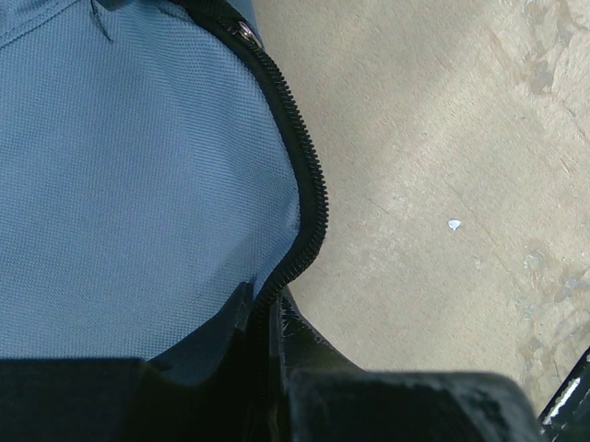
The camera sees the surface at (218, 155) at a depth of 154 millimeters.
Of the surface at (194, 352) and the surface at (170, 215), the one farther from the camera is the surface at (170, 215).
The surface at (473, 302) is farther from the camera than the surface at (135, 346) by 31 millimeters.
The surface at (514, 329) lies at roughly 195 millimeters from the camera.
